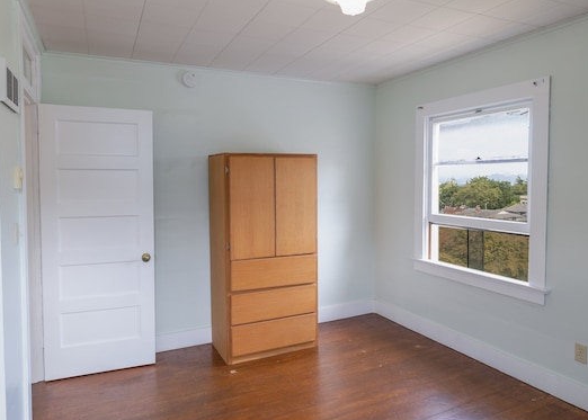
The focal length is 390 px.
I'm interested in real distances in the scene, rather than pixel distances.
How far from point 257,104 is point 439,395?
114 inches

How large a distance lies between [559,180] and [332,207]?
2061 mm

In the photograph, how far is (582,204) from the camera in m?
2.70

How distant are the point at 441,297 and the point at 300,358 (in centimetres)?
143

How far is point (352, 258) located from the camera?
4.49 metres

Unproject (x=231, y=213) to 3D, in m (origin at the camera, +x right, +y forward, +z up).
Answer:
(-0.52, 3.24, -0.03)

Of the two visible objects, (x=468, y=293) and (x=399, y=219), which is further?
(x=399, y=219)

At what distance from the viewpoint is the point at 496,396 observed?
2.88m

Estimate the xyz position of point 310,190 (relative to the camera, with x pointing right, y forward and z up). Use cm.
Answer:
(14, 358, 18)

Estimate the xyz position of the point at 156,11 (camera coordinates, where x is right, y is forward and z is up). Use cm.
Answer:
(-85, 233, 121)

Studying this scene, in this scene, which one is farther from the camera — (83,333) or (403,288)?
(403,288)

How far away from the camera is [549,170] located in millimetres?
2871

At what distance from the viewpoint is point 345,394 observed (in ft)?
9.38

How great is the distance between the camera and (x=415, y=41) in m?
3.00

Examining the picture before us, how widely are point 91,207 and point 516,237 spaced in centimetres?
332

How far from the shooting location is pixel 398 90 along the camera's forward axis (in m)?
4.17

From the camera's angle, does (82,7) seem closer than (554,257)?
Yes

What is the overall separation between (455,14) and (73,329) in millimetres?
3525

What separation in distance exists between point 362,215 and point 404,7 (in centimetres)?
250

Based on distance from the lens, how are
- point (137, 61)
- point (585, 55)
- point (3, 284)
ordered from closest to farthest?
point (3, 284), point (585, 55), point (137, 61)

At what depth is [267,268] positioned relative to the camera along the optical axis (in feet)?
11.2

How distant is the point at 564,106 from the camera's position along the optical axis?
109 inches

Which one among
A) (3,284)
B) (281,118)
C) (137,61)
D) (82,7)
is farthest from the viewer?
(281,118)
